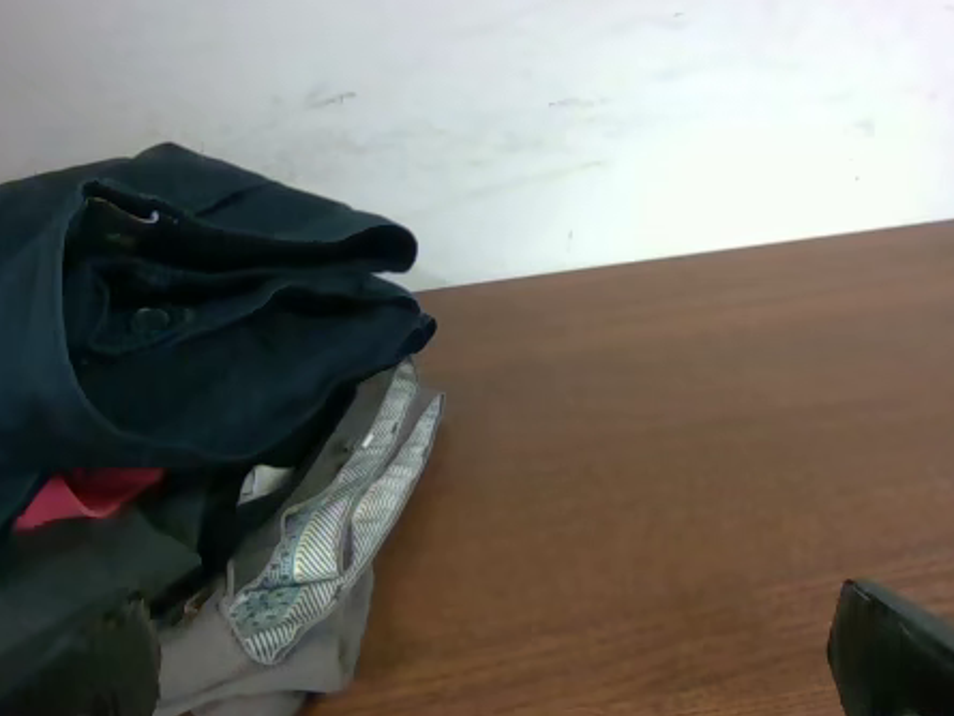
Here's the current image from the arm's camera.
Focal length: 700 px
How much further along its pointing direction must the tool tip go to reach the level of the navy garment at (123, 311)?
17.4 cm

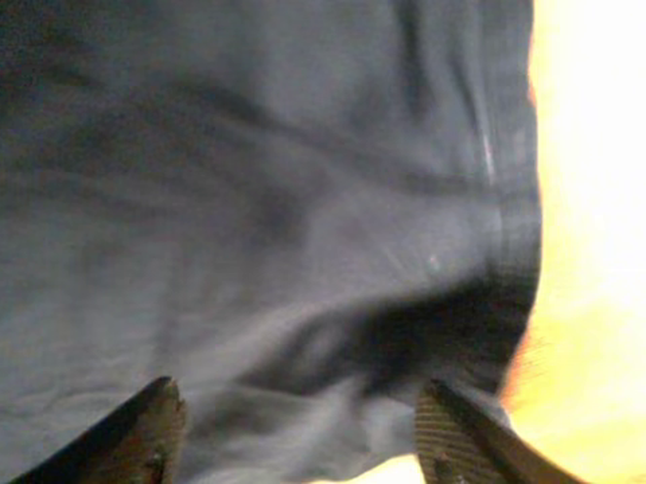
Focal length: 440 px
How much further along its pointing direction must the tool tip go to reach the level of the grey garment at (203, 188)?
8.0 cm

